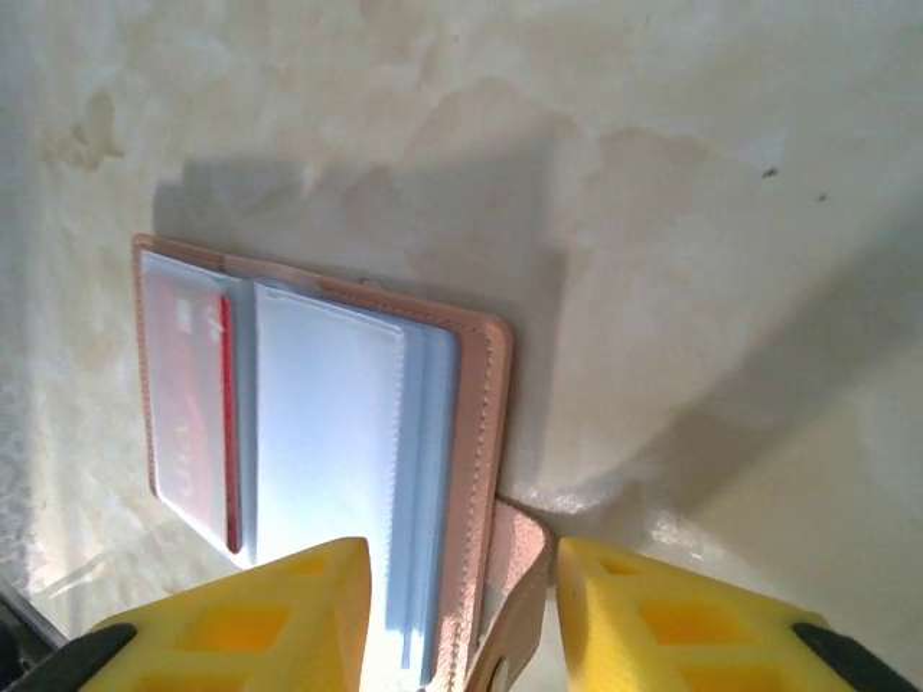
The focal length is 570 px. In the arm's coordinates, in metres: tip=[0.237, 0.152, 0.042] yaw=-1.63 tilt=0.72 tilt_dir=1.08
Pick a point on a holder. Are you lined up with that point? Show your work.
Holder: at (325, 433)
Going straight down, the gripper lands at: (560, 500)
Error right in the image: about -0.061 m
Error up in the image: about 0.005 m
Image right, in the arm's axes = (cos(yaw), sin(yaw)) = (cos(-1.63), sin(-1.63)) = (-0.059, -0.998)
Image up, in the arm's axes = (-sin(yaw), cos(yaw)) = (0.998, -0.059)
Move = error right * image right + error up * image up = -0.061 * (-0.059, -0.998) + 0.005 * (0.998, -0.059) = (0.009, 0.061) m
Target = tip + move = (0.237, 0.152) + (0.009, 0.061) = (0.246, 0.213) m
Length of the move = sqrt(0.009^2 + 0.061^2) = 0.062 m
Lined up (within 0.02 m)? 0.062 >= 0.02, so no
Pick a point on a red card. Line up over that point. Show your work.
Red card: at (186, 418)
Going straight down, the gripper lands at: (560, 500)
Error right in the image: about -0.133 m
Error up in the image: about -0.003 m
Image right, in the arm's axes = (cos(yaw), sin(yaw)) = (cos(-1.63), sin(-1.63)) = (-0.059, -0.998)
Image up, in the arm's axes = (-sin(yaw), cos(yaw)) = (0.998, -0.059)
Move = error right * image right + error up * image up = -0.133 * (-0.059, -0.998) + (-0.003) * (0.998, -0.059) = (0.005, 0.133) m
Target = tip + move = (0.237, 0.152) + (0.005, 0.133) = (0.242, 0.285) m
Length of the move = sqrt(0.005^2 + 0.133^2) = 0.133 m
Lined up before the move (within 0.02 m)? 0.133 >= 0.02, so no
